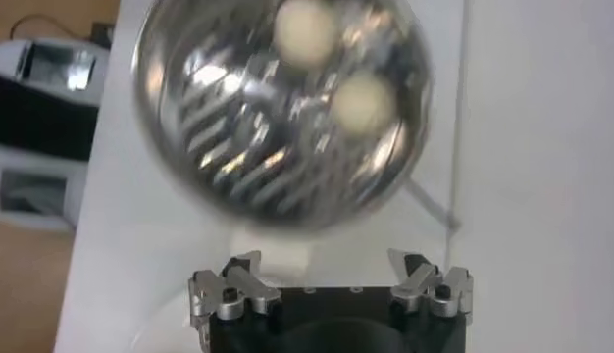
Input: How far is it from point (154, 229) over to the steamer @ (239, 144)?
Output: 22.3 centimetres
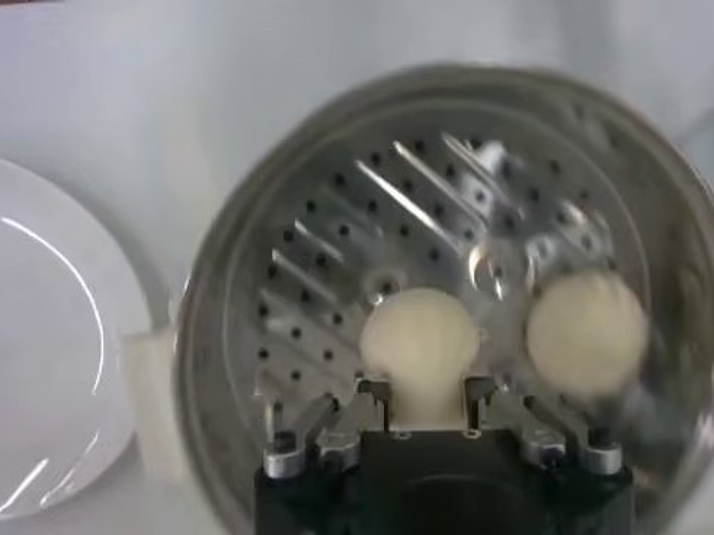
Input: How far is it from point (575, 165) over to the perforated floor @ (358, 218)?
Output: 14.0 centimetres
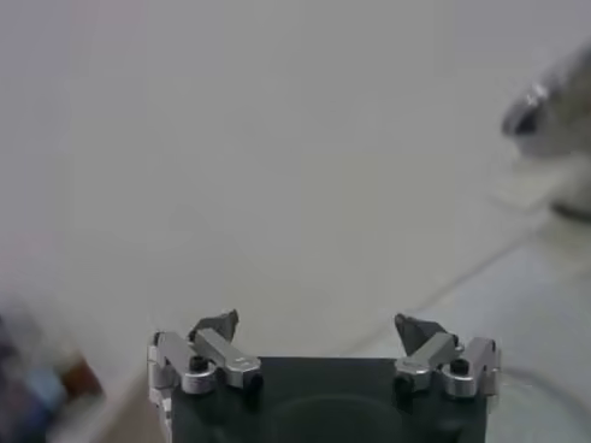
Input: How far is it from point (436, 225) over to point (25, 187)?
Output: 66.1 centimetres
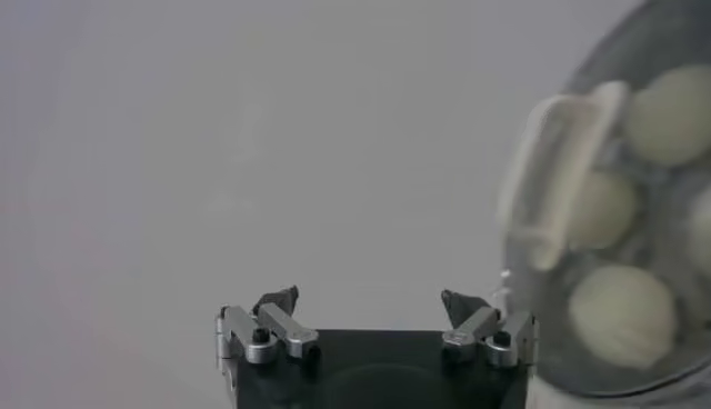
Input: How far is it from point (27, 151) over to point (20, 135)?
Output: 2.6 centimetres
